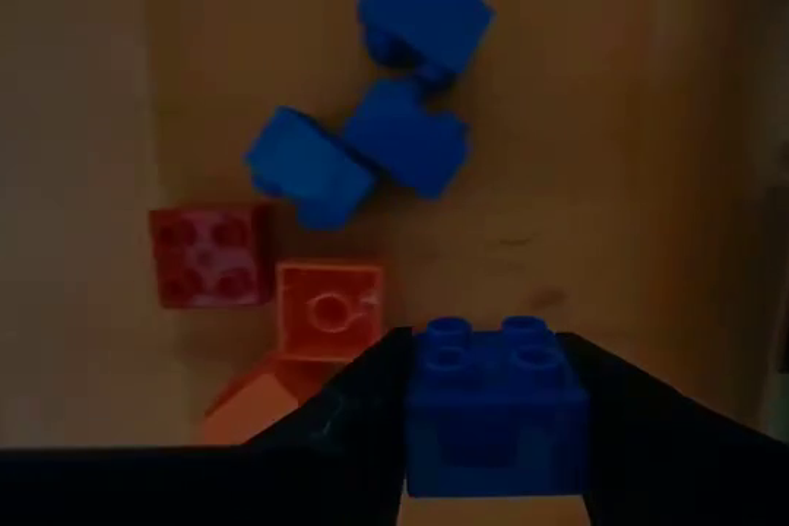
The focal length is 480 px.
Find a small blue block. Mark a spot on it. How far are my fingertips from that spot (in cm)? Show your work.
Where the fingertips would meet: at (488, 345), depth: about 10.9 cm
Small blue block: at (493, 402), depth: about 7.8 cm
Forward = object depth - fingertip depth = 7.8 - 10.9 = -3.1 cm
Right of the fingertips: about -0.2 cm
Down from the fingertips: about 0.4 cm
Distance = sqrt(forward^2 + right^2 + down^2) = sqrt((-3.1)^2 + (-0.2)^2 + 0.4^2) = 3.1 cm
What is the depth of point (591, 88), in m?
0.16
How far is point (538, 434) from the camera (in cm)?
7.9
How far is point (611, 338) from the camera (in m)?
0.18
